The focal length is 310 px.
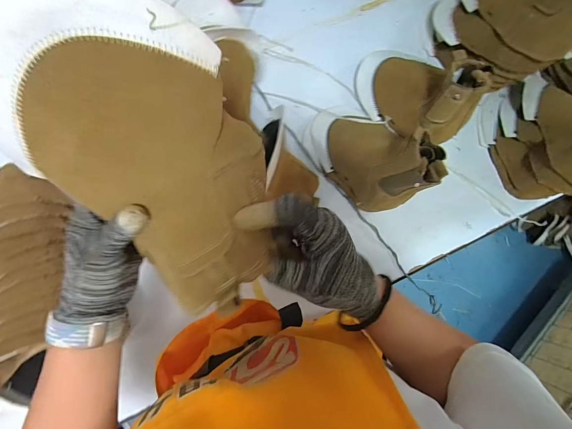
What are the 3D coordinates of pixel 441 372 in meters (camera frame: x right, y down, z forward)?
(0.154, 0.156, 0.305)

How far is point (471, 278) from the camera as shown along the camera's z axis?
1.507 meters

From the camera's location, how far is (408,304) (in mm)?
321

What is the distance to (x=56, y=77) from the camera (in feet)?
0.661

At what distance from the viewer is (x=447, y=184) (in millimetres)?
655

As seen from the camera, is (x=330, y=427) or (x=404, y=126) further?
(x=404, y=126)

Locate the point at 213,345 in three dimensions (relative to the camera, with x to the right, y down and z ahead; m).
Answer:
(-0.098, 0.177, 0.416)

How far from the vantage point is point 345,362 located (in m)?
0.269

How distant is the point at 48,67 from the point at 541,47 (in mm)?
729

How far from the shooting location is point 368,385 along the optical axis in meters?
0.240

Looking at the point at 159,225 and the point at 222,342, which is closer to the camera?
the point at 159,225

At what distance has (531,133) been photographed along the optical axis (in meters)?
0.627

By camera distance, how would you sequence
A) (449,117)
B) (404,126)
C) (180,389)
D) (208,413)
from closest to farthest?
(208,413), (180,389), (449,117), (404,126)

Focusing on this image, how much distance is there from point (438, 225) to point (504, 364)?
0.409 metres

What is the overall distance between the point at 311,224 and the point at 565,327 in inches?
59.56

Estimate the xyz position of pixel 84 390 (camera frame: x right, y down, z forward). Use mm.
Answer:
(-193, 168, 295)

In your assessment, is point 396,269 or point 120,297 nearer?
point 120,297

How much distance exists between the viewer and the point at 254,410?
0.800ft

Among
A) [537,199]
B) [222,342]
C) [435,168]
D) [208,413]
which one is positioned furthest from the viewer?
[537,199]

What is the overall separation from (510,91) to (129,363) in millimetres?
970

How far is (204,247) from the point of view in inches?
9.88

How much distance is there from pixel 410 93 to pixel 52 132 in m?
0.618

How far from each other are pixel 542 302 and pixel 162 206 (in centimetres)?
176.9
